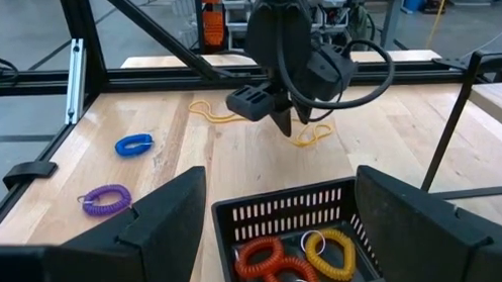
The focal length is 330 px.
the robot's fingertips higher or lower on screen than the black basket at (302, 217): higher
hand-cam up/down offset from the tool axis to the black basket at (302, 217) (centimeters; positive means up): -15.5
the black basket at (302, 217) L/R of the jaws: right
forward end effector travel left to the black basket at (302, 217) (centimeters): 18.7
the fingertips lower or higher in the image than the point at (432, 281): higher
